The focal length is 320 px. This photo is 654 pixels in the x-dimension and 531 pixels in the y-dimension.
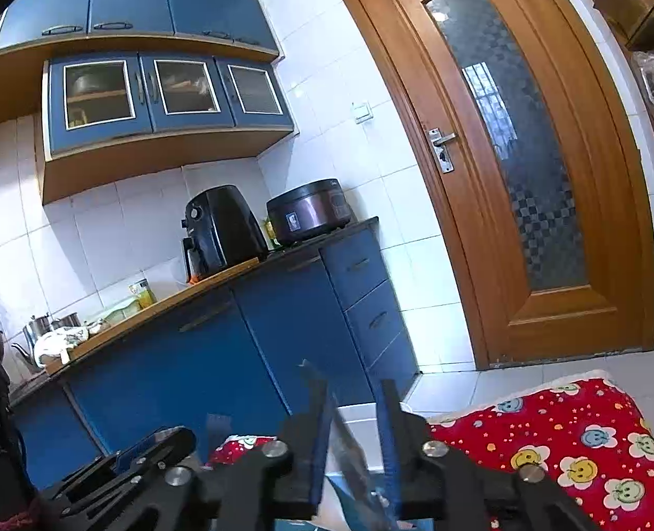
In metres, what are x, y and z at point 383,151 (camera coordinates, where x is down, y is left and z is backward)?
(-0.483, -0.225, -1.264)

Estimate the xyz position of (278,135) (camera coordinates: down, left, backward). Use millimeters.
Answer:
(-627, 235, -1438)

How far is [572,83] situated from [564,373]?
1128 millimetres

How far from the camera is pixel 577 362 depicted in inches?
38.66

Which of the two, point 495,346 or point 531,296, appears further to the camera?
point 495,346

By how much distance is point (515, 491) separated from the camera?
0.177 feet

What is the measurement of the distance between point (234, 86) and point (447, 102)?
86.4cm

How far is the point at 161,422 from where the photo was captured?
0.545 meters

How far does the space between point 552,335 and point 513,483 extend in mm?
1336

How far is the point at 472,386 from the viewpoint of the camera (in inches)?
47.26

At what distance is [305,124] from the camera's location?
1.421 metres

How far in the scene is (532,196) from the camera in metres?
0.985

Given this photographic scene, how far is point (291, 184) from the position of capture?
1566 mm

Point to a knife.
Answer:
(351, 451)

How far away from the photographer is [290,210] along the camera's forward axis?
1.207 metres

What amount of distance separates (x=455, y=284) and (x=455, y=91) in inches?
31.30

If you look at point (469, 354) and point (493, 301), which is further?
point (469, 354)
